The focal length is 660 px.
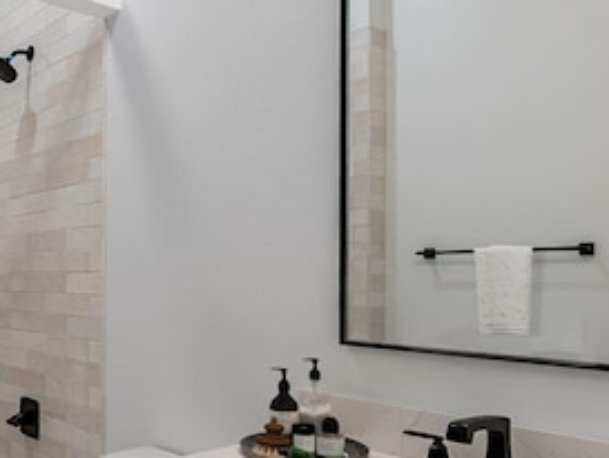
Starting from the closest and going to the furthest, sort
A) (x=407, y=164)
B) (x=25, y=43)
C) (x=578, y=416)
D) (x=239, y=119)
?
(x=578, y=416) → (x=407, y=164) → (x=239, y=119) → (x=25, y=43)

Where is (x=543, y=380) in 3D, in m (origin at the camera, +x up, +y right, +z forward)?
(-0.25, 0.37, 1.17)

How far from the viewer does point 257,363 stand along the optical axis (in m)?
1.56

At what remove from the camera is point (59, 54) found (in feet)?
7.42

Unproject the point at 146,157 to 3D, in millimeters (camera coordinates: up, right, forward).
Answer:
(207, -461, 1872)

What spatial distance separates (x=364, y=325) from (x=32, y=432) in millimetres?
1487

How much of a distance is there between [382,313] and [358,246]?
145 millimetres

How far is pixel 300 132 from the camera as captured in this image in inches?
59.5

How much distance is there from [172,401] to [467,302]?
2.81 ft

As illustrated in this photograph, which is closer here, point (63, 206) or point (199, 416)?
point (199, 416)

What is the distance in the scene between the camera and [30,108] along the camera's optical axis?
2373mm

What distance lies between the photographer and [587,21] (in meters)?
1.20

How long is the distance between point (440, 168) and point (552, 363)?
1.31 feet

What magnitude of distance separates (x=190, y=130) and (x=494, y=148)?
786 mm

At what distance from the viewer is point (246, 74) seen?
1.63 m

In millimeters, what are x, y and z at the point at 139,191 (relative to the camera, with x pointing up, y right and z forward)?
(112, -485, 1886)

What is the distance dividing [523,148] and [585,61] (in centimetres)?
15

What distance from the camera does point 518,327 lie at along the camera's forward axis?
1.21m

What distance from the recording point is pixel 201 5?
1748 mm

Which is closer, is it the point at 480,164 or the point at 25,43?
the point at 480,164

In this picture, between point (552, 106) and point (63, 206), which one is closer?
point (552, 106)

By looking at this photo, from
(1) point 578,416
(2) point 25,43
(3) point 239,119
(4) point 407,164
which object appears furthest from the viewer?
(2) point 25,43

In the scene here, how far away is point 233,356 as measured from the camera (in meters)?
1.61
